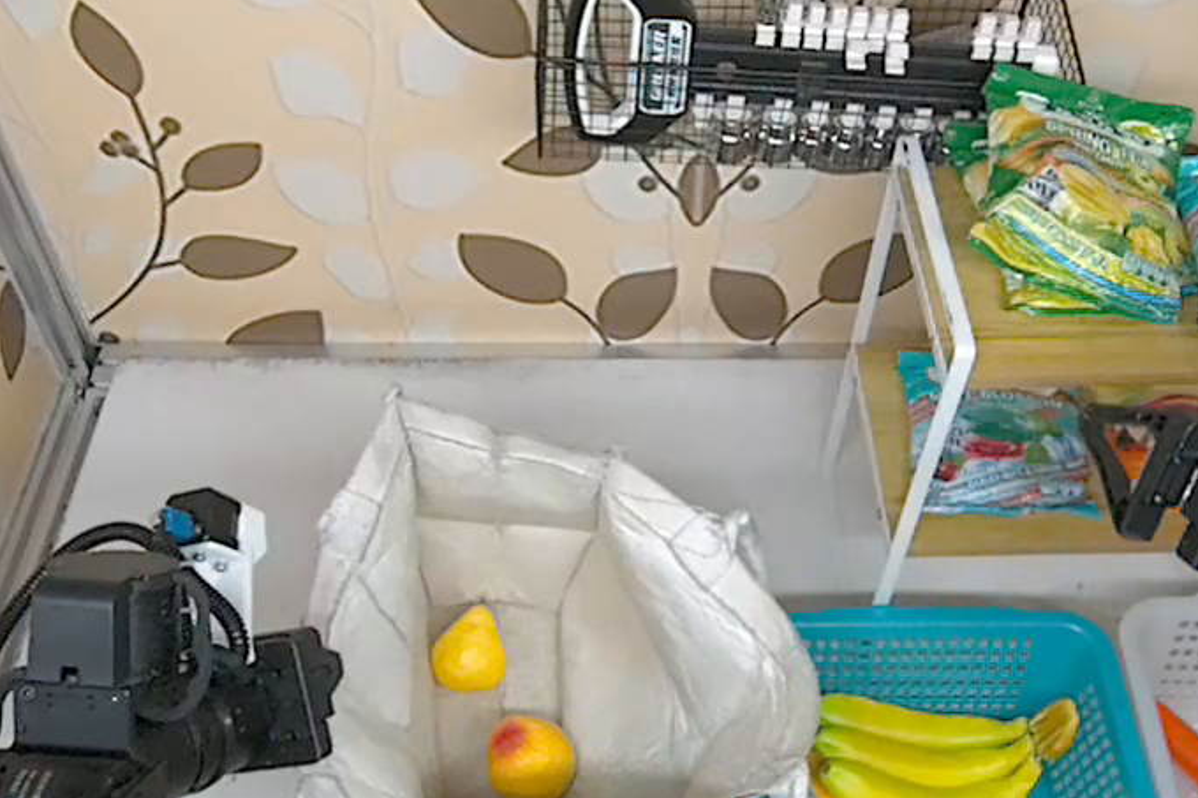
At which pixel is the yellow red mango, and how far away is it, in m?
(532, 761), 0.906 m
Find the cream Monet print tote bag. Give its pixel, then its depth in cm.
(665, 635), 84.7 cm
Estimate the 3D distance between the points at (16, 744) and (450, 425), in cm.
33.0
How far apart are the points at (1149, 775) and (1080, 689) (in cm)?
8.4
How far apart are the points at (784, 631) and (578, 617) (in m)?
0.261
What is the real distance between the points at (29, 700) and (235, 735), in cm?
10.7
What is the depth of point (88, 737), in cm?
54.7
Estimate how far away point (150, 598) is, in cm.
56.6
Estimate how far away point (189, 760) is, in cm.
59.8
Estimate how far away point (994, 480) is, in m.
0.891
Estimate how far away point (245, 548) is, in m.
0.680
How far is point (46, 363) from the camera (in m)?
1.243
